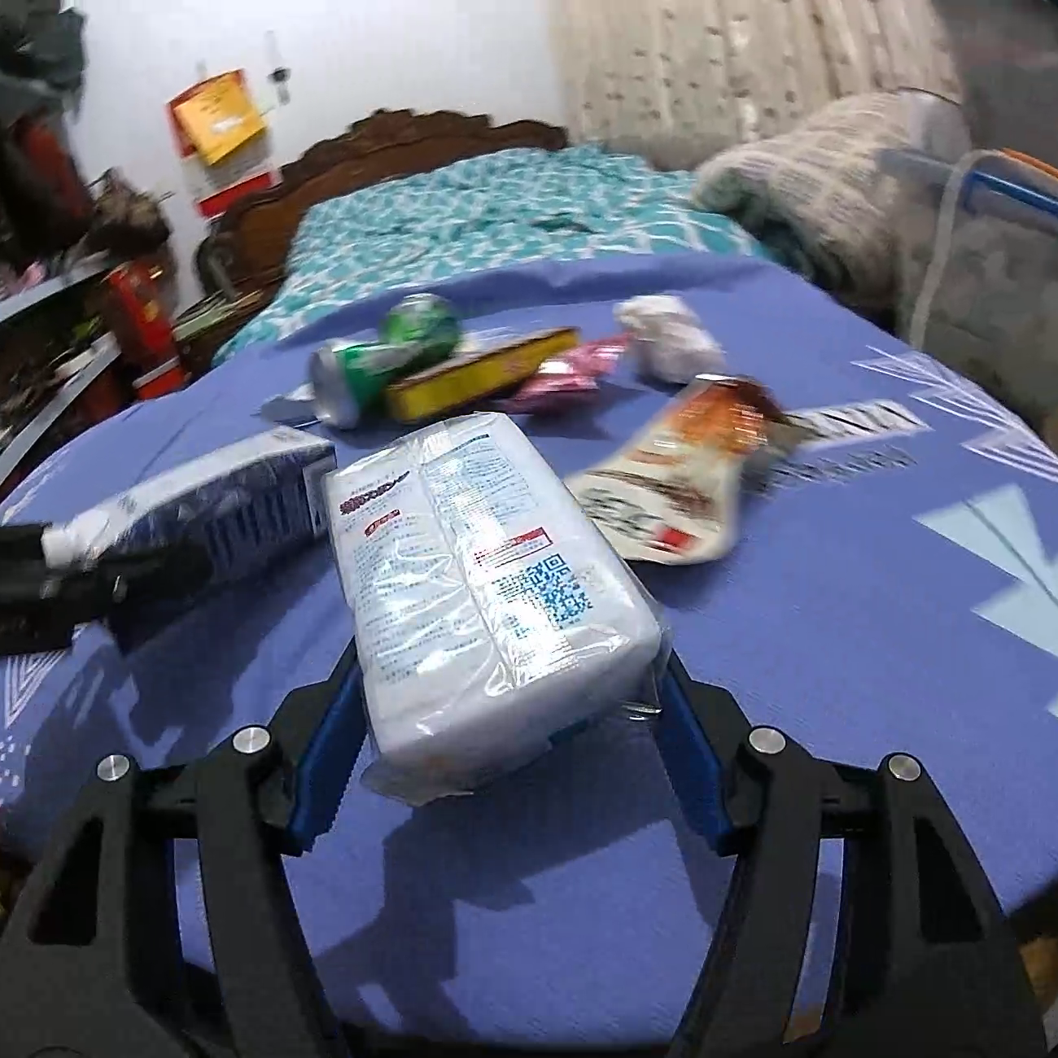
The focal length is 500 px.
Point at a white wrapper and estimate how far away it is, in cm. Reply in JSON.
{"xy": [500, 622], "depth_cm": 10.0}
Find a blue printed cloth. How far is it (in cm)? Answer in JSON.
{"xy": [514, 225], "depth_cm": 112.3}
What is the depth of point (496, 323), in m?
0.491
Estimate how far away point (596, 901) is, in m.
0.097
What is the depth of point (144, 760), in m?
0.144
